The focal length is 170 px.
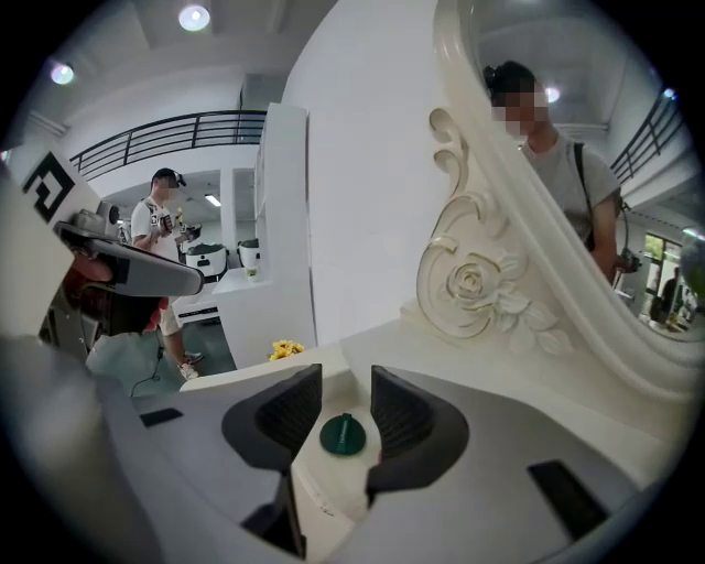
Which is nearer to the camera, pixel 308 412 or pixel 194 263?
pixel 308 412

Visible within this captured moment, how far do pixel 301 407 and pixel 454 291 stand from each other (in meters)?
0.198

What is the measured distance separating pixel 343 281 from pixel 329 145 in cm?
59.0

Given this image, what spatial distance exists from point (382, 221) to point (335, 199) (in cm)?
31.4

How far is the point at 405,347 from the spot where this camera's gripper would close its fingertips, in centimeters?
14.6

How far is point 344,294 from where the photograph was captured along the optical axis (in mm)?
674

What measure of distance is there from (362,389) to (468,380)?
5.23 inches

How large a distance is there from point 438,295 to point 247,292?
967mm

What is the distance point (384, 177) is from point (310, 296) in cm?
86.9

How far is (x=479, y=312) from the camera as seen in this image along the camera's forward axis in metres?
0.166

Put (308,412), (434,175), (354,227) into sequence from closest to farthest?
1. (308,412)
2. (434,175)
3. (354,227)

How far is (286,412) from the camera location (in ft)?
0.212

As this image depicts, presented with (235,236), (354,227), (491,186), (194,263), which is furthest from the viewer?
(235,236)

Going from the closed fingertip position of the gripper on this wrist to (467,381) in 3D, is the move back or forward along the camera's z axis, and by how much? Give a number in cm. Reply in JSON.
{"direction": "forward", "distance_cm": 3.7}

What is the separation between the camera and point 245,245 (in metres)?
1.940

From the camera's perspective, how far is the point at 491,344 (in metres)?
0.158

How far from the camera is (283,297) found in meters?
0.997

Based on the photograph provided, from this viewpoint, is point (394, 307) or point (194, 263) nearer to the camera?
point (394, 307)

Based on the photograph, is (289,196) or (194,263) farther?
(194,263)

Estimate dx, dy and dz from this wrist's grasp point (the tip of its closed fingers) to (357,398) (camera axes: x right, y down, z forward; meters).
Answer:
(0.020, 0.109, 0.106)

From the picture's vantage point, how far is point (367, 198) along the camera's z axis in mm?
443

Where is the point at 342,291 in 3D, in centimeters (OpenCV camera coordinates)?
(-2.6, 2.5, 68.7)

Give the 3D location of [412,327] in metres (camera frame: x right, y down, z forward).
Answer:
(0.106, 0.070, 0.261)

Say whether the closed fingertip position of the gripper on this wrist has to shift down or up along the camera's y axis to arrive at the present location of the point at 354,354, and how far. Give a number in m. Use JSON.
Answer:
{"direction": "down", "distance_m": 0.036}

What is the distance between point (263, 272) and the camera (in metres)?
1.141

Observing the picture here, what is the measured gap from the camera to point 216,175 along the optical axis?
6.364ft

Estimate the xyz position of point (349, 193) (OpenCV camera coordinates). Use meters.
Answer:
(0.005, -0.311, 0.518)
